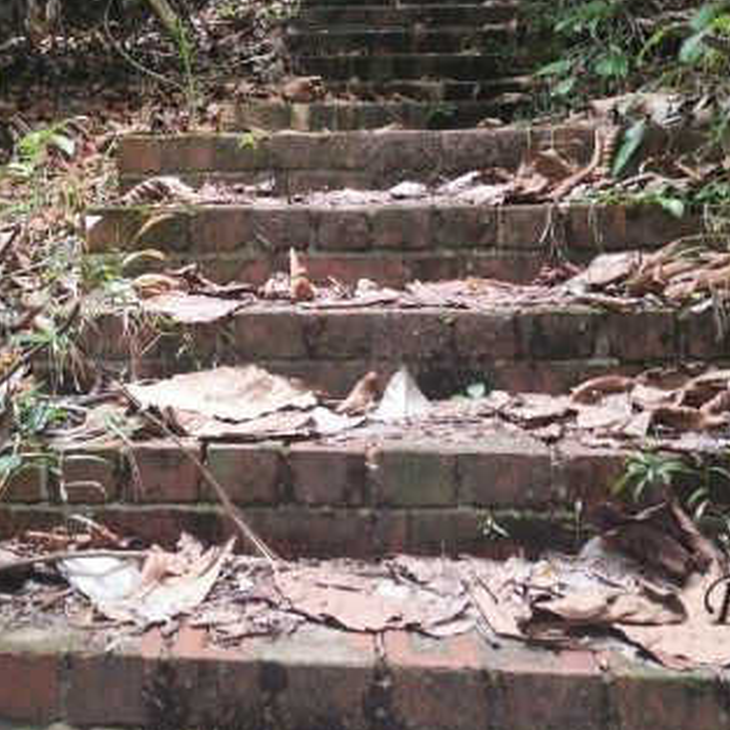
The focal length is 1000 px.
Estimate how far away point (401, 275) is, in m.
1.535
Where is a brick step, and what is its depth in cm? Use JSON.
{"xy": [396, 494], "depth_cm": 114.1}
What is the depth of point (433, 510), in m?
1.139
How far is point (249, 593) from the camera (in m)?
1.073
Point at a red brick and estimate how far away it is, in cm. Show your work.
Location: (317, 680)
Edge pixels: (242, 649), (368, 696)
Apparent size = √((368 − 242)² + (696 − 649)²) = 134 px
Actual size ≈ 12.9 cm
Distance from the camera = focal length × actual size / apparent size = 1000 × 12.9 / 134 = 96.3 cm
